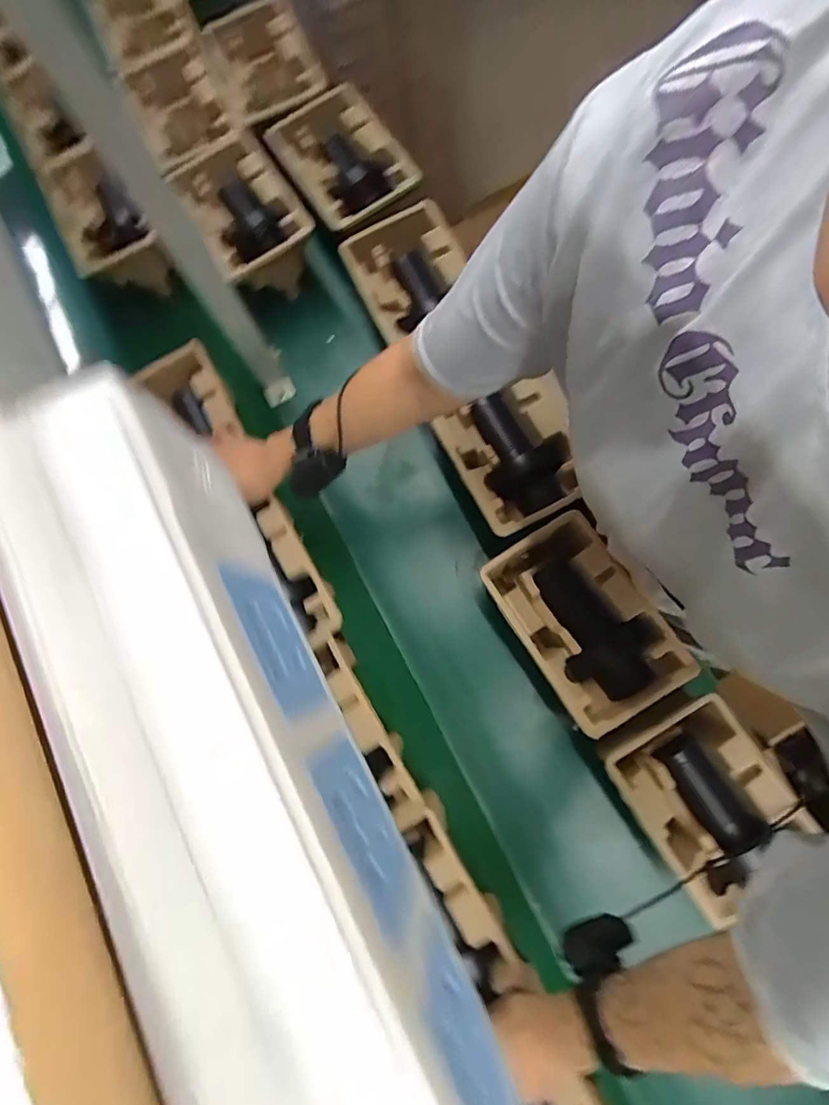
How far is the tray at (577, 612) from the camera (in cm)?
56.9
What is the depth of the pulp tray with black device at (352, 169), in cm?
70.4
